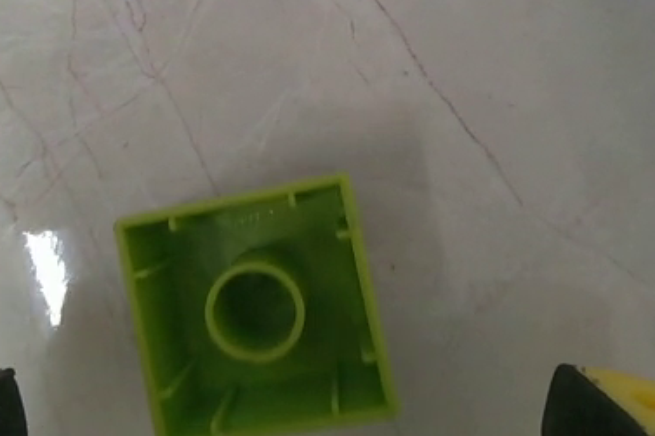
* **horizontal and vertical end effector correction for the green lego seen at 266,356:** Left 2 mm, up 9 mm.
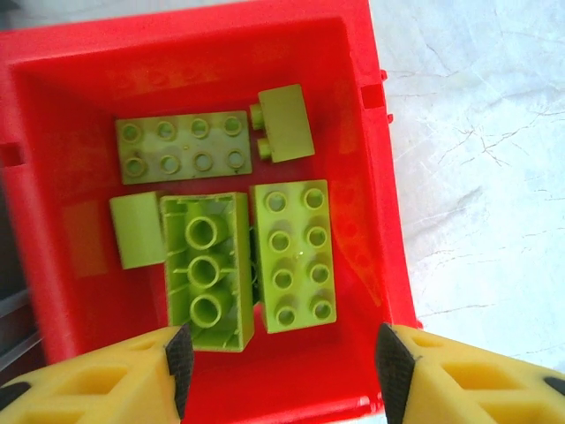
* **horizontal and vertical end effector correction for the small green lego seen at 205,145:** Left 38 mm, up 27 mm.
